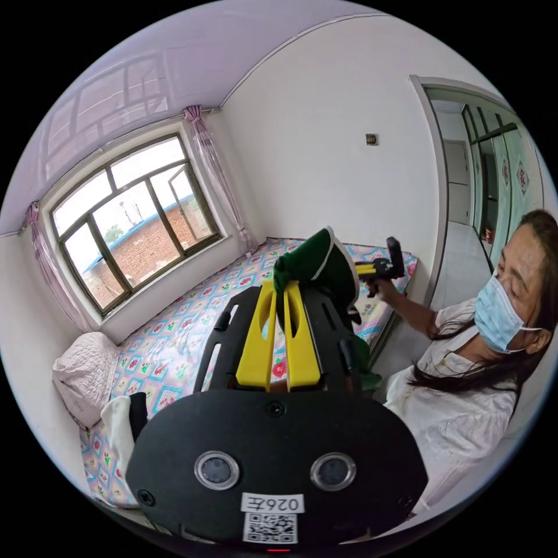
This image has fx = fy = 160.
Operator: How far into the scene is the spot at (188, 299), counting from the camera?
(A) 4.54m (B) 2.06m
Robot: (B)
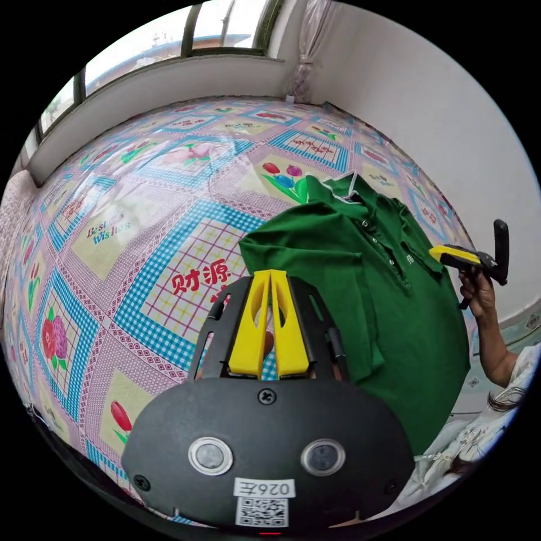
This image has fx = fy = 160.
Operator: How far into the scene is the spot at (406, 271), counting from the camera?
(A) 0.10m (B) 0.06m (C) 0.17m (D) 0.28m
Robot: (D)
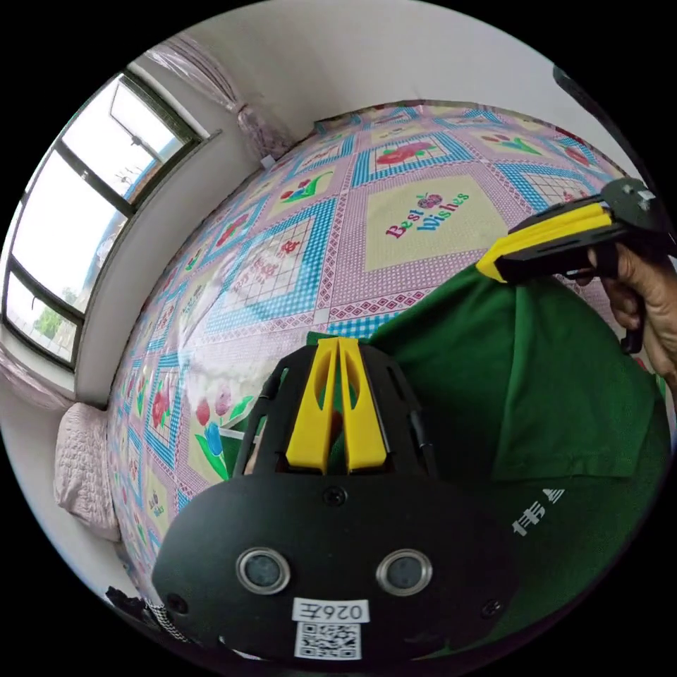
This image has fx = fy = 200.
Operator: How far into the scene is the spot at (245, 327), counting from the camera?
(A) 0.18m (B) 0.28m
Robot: (B)
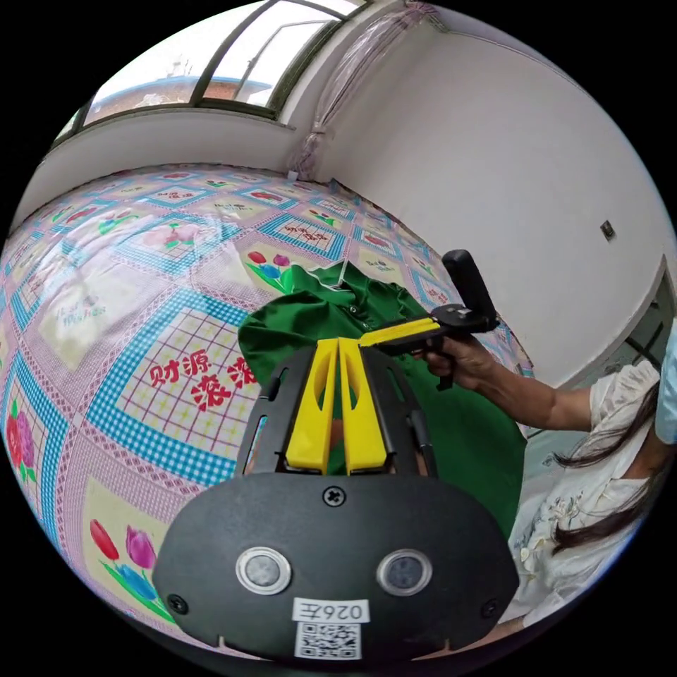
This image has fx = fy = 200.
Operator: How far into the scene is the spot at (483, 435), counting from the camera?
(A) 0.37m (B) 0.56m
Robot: (A)
